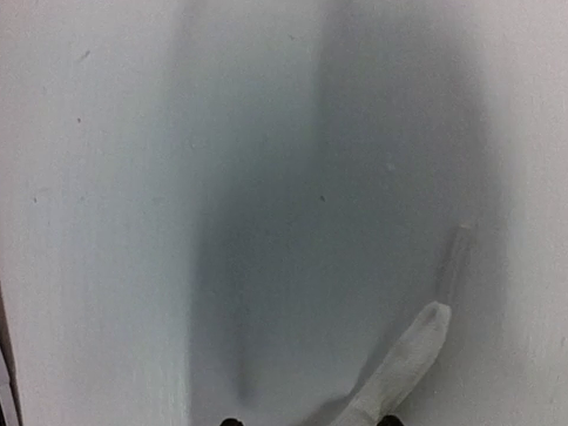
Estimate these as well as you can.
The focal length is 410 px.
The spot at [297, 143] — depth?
~10.2 centimetres
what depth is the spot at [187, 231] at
~10.8 centimetres
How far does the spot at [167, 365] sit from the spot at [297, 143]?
~7.2 centimetres
